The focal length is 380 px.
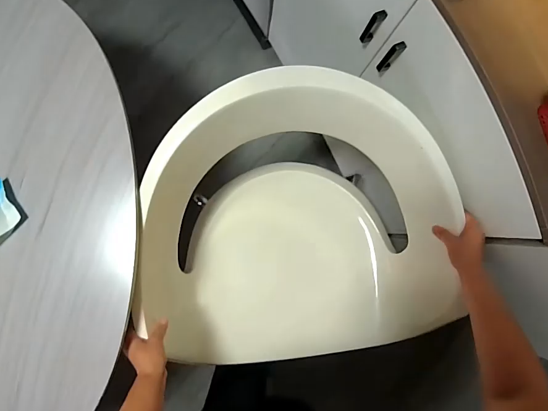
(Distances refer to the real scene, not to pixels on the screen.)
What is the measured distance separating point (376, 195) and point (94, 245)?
0.785 meters

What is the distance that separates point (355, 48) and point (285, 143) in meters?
0.604

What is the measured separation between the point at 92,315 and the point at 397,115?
0.576 metres

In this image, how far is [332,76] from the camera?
592 mm

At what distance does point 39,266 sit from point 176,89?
38.82 inches

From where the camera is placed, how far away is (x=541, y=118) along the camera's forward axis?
1.373ft

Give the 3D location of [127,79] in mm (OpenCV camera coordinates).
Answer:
(-543, -494, 1318)

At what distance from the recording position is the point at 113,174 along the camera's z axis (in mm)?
539

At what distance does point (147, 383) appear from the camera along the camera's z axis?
1.649ft

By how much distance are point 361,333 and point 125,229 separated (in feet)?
1.749

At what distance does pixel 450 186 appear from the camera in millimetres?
576

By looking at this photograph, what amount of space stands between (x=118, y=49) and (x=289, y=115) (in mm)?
1033

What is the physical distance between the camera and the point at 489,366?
39.0 cm

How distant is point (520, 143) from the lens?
1.378 ft

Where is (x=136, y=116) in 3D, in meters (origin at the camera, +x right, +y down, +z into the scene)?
(-0.505, -0.343, 1.331)

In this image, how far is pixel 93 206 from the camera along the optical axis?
53.2 centimetres

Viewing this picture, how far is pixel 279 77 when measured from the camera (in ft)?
1.937

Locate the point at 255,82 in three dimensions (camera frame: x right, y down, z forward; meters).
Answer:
(-0.027, -0.195, 0.579)
